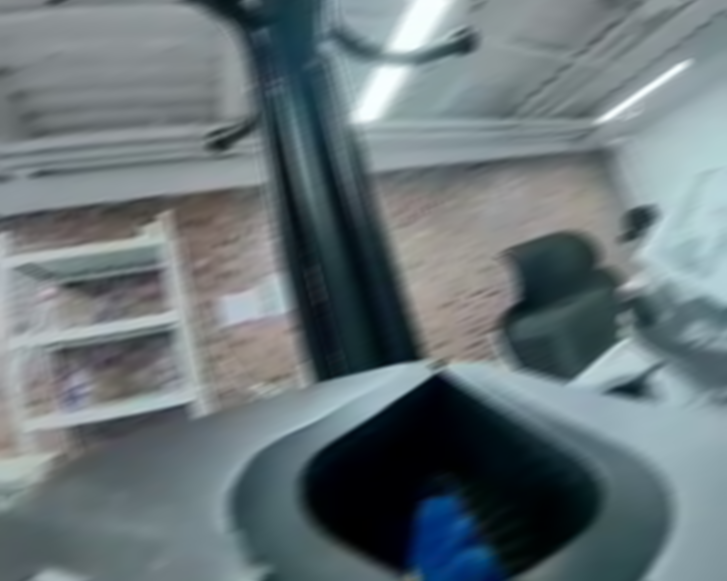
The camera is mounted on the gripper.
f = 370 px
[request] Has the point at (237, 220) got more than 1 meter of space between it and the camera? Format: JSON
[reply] {"answer": true}
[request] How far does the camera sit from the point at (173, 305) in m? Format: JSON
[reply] {"answer_m": 1.95}
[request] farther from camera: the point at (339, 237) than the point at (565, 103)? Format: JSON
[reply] {"answer": false}
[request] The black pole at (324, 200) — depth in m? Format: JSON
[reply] {"answer_m": 0.16}
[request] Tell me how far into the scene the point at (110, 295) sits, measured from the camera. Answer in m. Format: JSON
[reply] {"answer_m": 2.42}
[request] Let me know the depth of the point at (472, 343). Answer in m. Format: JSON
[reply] {"answer_m": 3.27}
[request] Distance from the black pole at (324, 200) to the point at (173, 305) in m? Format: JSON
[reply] {"answer_m": 2.05}
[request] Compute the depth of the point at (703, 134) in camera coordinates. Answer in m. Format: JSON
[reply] {"answer_m": 2.96}
